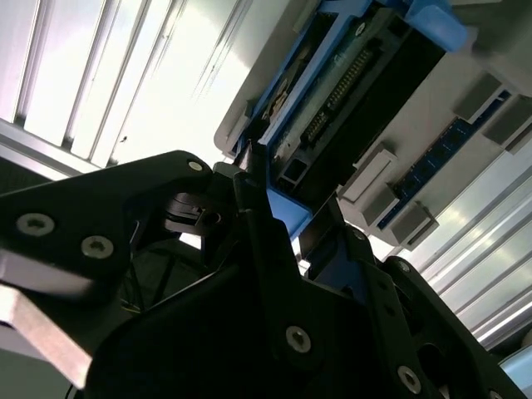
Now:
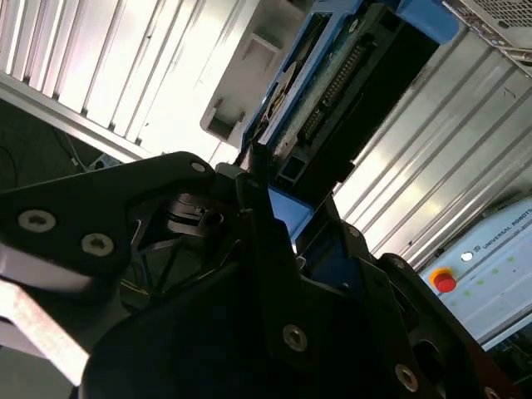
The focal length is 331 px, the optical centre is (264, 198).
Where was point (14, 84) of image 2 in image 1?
out of view
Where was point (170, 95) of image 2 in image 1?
[161, 92]
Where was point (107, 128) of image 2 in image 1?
[60, 146]
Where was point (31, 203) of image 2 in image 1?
on the gripper
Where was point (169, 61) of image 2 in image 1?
[157, 35]
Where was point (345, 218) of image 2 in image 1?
[422, 270]
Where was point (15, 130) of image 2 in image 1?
out of view
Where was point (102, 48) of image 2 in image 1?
[39, 11]
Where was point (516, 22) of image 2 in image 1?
out of view
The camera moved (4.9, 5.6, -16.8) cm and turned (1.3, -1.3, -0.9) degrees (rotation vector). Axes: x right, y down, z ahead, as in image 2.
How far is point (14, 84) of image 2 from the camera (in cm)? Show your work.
Match in image 1: out of view, so can't triangulate
Estimated depth ~ 43.2 cm
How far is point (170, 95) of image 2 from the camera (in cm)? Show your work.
Match in image 1: (161, 92)
Lens distortion: small
With the camera's turn undone = (161, 92) rotated by (-1.3, 1.3, 0.9) degrees = (171, 99)
Shift in y = 99 - 95 = 4 px, too small to triangulate
Estimated depth ~ 43.4 cm
